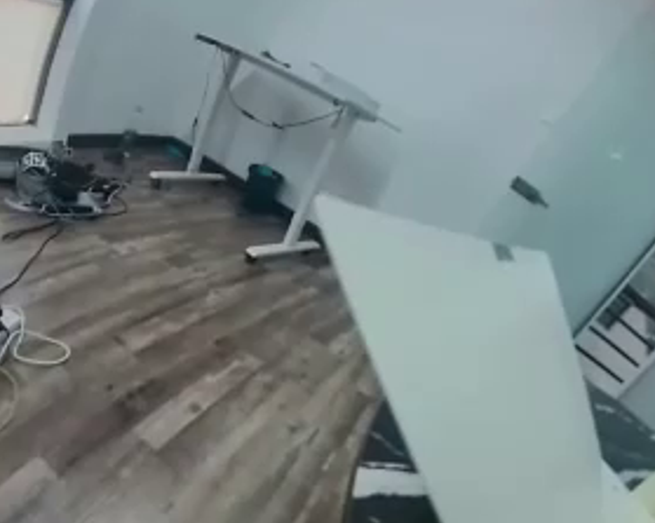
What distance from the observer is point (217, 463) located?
0.886 meters

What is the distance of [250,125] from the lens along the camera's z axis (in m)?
2.635

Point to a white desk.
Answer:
(318, 191)

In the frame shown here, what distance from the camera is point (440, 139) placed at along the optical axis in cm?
202.5

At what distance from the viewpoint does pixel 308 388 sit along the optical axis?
1.263m

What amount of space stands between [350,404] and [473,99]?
1.733m

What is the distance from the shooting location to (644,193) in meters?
1.500

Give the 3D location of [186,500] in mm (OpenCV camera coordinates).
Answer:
(-385, 540, 765)

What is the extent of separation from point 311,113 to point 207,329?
64.08 inches

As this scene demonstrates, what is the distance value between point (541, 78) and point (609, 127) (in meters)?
0.452

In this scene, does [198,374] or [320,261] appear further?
[320,261]

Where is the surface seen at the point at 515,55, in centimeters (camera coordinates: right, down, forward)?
(90.6, -120.3, 176.5)

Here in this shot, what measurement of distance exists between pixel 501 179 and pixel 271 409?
5.451ft

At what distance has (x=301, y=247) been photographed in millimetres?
2205

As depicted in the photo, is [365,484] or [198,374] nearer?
[365,484]

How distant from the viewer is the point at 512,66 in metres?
1.777

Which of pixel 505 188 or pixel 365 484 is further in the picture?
pixel 505 188

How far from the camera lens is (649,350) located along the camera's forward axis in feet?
5.677
